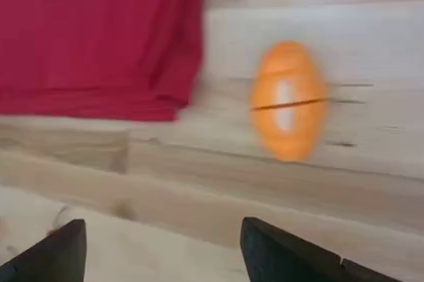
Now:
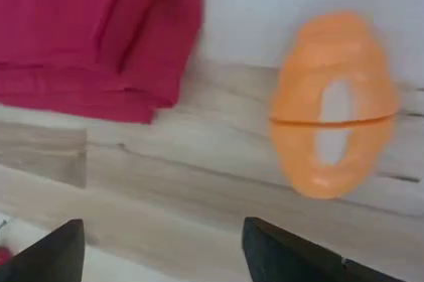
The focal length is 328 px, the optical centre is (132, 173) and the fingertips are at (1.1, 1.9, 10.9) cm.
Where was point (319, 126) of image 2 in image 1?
[277, 108]
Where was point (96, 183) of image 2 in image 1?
[135, 170]
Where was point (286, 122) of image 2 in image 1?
[258, 108]
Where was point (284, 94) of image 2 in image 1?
[257, 91]
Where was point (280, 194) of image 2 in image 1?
[265, 166]
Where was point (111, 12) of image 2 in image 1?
[147, 48]
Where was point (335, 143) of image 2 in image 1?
[288, 119]
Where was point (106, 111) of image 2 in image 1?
[142, 115]
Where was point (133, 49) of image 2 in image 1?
[160, 70]
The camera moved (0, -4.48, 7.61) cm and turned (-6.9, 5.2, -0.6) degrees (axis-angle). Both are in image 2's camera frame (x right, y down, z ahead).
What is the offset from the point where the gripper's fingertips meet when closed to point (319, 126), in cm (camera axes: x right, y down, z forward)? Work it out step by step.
Same point in image 1: (277, 108)
Lens distortion: small
Without the rotation = (277, 108) rotated by (6.9, -5.2, 0.6) degrees = (247, 70)
Parallax in x = 247 - 319 = -72 px
Pixels from centre = 247 - 132 = 115 px
Depth = (focal length × move right - pixels from centre × move ahead) / parallax = (328 × 0 - 115 × 7.61) / (-72) = (0 - 875.15) / (-72) = -875.15 / (-72) = 12.2 cm
Right of the camera = (x - centre x) × depth / focal length = (319 - 132) × 12.2 / 328 = 7.0 cm
Down from the camera = (y - centre y) × depth / focal length = (126 - 173) × 12.2 / 328 = -1.7 cm
From the fingertips = (right, down, depth) - fingertips = (7.0, -1.7, 12.2) - (1.1, 1.9, 10.9) = (5.9, -3.6, 1.3) cm
Between the fingers? no
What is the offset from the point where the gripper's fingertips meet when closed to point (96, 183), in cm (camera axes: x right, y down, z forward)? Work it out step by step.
Same point in image 1: (135, 170)
Lens distortion: small
Without the rotation = (135, 170) rotated by (6.9, -5.2, 0.6) degrees = (105, 130)
Parallax in y = 130 - 183 = -53 px
Pixels from centre = 130 - 173 = -43 px
Depth = (focal length × move down - pixels from centre × move ahead) / parallax = (328 × (-4.48) - (-43) × 7.61) / (-53) = (-1469.44 - (-327.23)) / (-53) = -1142.21 / (-53) = 21.6 cm
Right of the camera = (x - centre x) × depth / focal length = (96 - 132) × 21.6 / 328 = -2.4 cm
Down from the camera = (y - centre y) × depth / focal length = (183 - 173) × 21.6 / 328 = 0.7 cm
From the fingertips = (right, down, depth) - fingertips = (-2.4, 0.7, 21.6) - (1.1, 1.9, 10.9) = (-3.5, -1.2, 10.7) cm
Between the fingers? no
